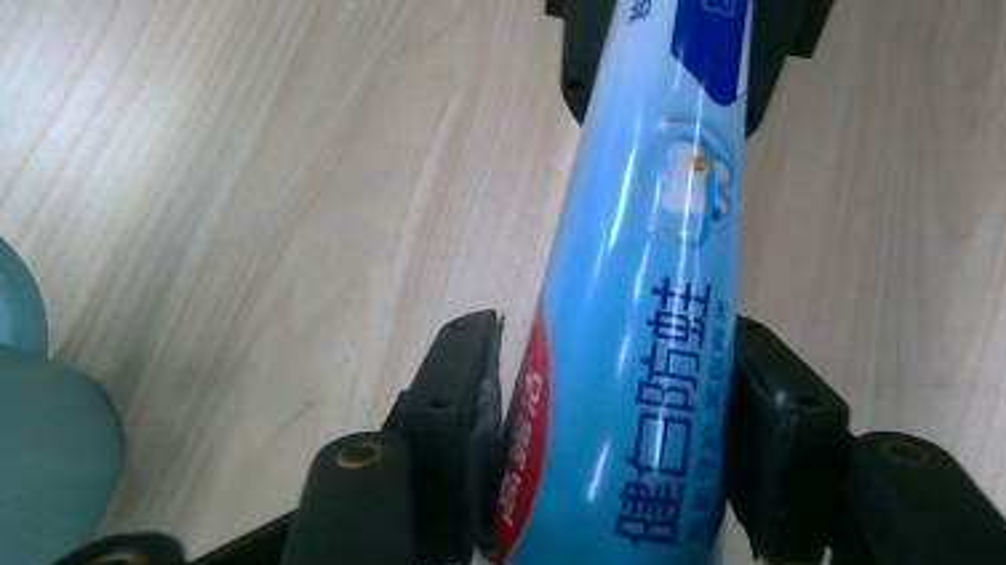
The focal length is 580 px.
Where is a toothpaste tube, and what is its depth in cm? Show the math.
Position in the image: (601, 558)
Endpoints: (538, 311), (733, 322)
Size in pixels = sqrt((733 - 538)^2 + (322 - 311)^2) = 195 px
True size: about 2.4 cm
Distance = focal length * true size / size in pixels = 580 * 2.4 / 195 = 7.1 cm
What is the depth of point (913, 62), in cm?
17.7
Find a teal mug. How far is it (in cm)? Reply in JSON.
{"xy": [52, 446], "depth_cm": 14.8}
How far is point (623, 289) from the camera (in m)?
0.070
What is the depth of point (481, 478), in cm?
7.5
